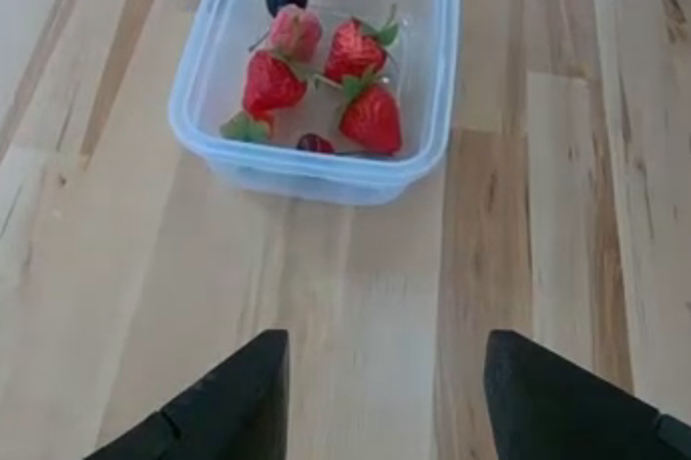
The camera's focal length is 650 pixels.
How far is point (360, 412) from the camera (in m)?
0.270
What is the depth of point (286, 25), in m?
0.333
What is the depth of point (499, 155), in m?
0.334
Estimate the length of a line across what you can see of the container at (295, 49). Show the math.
Real span ≈ 13.3 cm
Opposite edges: (190, 36), (453, 70)
Span in pixels = sqrt((453 - 190)^2 + (70 - 36)^2) = 265 px
